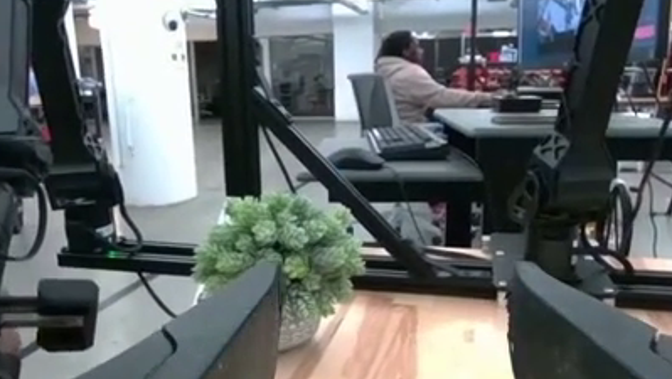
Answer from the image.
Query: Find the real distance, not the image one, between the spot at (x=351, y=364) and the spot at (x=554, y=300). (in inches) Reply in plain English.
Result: Measured in 3D, the distance from the spot at (x=351, y=364) to the spot at (x=554, y=300) is 16.7 in.
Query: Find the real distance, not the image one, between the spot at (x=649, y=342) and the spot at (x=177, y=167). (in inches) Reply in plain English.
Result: Measured in 3D, the distance from the spot at (x=649, y=342) to the spot at (x=177, y=167) is 161.5 in.
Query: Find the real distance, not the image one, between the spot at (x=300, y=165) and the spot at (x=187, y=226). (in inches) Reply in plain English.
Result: Measured in 3D, the distance from the spot at (x=300, y=165) to the spot at (x=187, y=226) is 118.0 in.
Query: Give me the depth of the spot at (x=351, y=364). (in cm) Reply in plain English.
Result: The spot at (x=351, y=364) lies at roughly 48.5 cm from the camera.
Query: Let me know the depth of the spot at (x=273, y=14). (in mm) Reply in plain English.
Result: The z-distance from the camera to the spot at (x=273, y=14) is 4572 mm.
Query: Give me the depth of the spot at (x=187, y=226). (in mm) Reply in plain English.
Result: The spot at (x=187, y=226) is at a depth of 3515 mm.
